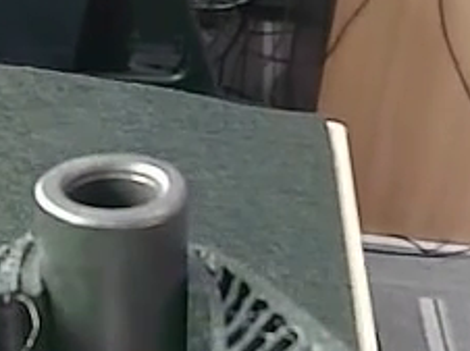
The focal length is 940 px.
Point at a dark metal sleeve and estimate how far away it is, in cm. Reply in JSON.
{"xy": [109, 295], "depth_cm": 11.4}
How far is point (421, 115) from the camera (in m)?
1.157
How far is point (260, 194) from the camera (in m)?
0.367
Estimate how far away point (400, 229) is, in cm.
125.5
